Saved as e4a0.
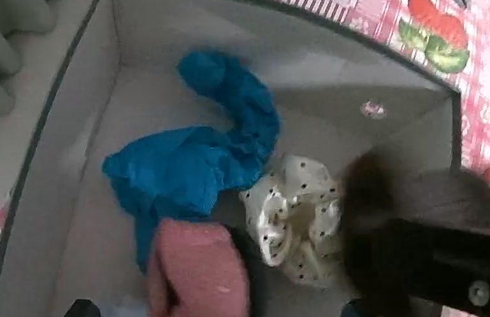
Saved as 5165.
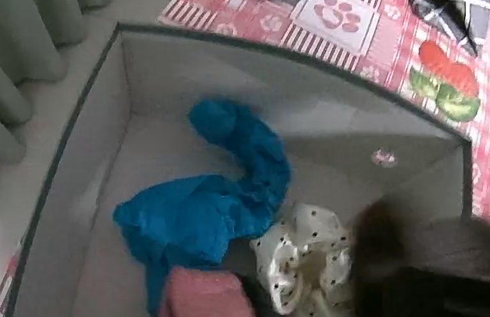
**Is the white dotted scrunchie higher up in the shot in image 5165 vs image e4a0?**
No

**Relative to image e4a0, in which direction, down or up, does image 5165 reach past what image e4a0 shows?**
Up

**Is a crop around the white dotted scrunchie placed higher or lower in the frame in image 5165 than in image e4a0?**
Lower

